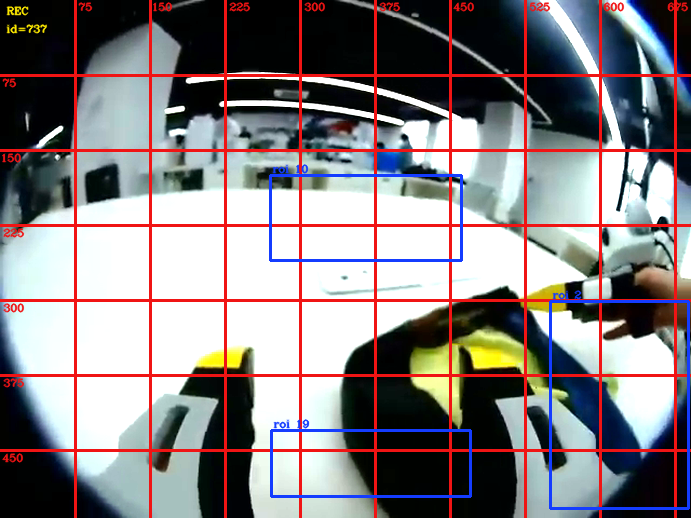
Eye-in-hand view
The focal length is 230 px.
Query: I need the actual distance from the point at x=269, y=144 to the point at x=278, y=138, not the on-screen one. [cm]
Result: 33.6
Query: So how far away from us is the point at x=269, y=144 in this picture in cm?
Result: 487.8
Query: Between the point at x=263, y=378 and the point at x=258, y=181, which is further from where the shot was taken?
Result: point at x=258, y=181
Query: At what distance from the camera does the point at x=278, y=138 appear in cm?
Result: 506.9
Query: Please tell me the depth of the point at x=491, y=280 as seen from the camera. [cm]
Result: 33.8
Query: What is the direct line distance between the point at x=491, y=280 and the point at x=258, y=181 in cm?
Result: 452.7
